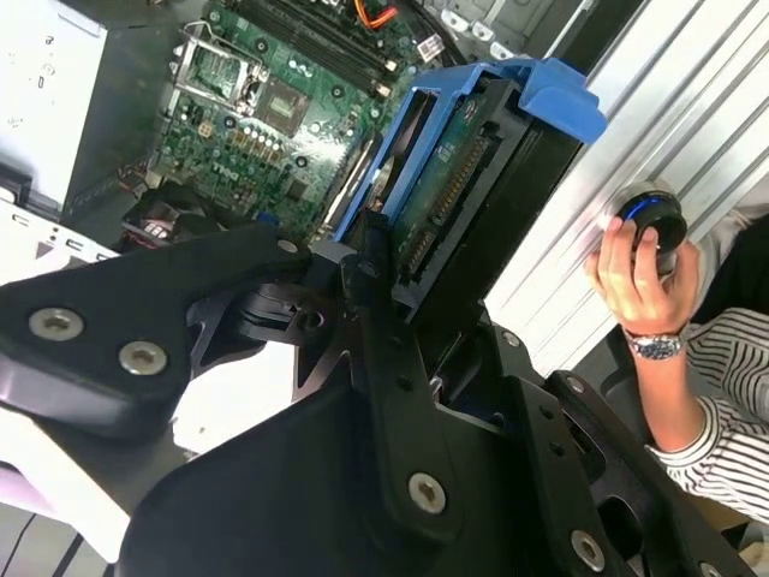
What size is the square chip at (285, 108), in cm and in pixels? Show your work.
Real size ≈ 4.0 cm
Edge pixels: (262, 96), (302, 118)
Size in the image = √((302 - 262)² + (118 - 96)²) = 46 px
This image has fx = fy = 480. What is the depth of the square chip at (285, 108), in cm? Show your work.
Distance = focal length × real size / size in the image = 480 × 4.0 / 46 = 41.7 cm
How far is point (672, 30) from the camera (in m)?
0.417
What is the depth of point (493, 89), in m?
0.116
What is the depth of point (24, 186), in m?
0.327
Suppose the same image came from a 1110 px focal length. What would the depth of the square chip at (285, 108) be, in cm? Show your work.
Distance = focal length × real size / size in the image = 1110 × 4.0 / 46 = 96.5 cm
